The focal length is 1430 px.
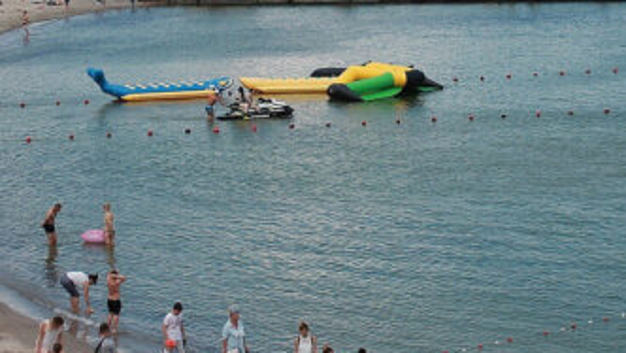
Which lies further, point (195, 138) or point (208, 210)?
point (195, 138)

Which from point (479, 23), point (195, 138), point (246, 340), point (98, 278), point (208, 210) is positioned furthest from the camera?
point (479, 23)

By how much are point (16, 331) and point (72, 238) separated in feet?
25.3

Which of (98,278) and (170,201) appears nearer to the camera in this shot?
(98,278)

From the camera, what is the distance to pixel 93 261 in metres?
30.4

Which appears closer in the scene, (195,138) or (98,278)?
(98,278)

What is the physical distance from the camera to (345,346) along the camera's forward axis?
24.2 metres

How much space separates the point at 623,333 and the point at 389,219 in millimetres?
9568

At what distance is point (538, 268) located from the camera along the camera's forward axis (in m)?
28.7

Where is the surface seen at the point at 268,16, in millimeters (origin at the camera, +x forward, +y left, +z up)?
(79104, 2449, 8893)

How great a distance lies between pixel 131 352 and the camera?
24440mm

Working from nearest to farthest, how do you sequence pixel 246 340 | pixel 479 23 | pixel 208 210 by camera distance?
1. pixel 246 340
2. pixel 208 210
3. pixel 479 23

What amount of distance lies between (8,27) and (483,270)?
165ft

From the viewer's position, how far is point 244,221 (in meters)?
33.5

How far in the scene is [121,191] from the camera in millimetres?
37380

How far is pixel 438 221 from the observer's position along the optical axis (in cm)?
3304

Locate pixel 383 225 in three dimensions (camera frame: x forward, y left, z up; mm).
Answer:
(32690, -1624, -1122)

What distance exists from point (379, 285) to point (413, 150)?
14.9 metres

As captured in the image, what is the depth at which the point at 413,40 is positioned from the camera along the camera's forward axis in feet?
221

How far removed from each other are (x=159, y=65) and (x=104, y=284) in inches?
1300

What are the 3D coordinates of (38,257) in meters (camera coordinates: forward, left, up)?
(30.84, 5.85, -1.73)

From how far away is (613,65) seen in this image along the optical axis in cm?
5738

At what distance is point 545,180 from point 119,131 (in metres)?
15.7
